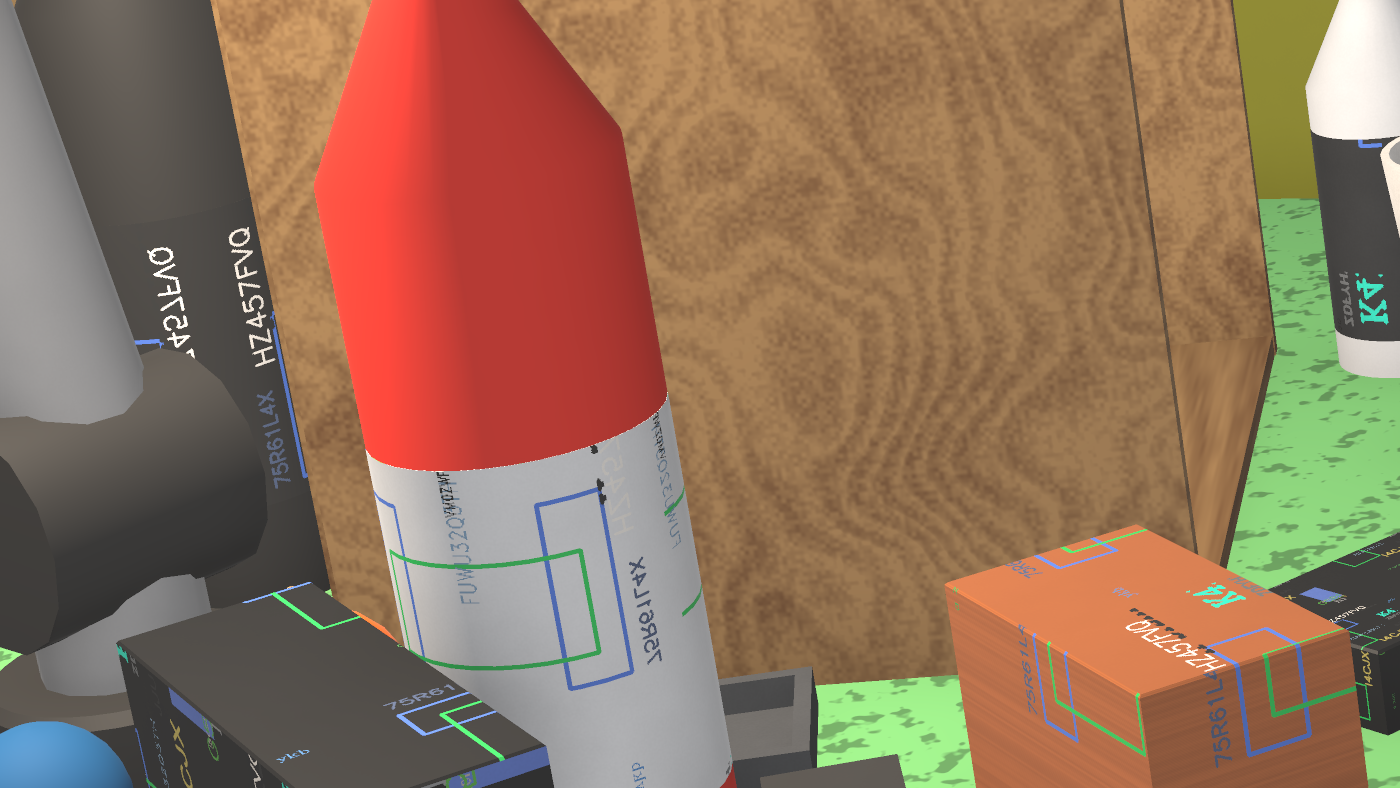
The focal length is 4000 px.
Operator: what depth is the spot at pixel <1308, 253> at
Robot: Approximately 1722 mm.
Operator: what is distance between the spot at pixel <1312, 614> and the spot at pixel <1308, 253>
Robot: Approximately 614 mm.
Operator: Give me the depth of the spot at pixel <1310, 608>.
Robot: Approximately 1251 mm.
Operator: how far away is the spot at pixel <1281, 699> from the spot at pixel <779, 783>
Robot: Approximately 142 mm.
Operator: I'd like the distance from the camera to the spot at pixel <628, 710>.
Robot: Approximately 1131 mm.
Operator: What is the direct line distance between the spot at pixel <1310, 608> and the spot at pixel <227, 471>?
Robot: Approximately 361 mm.
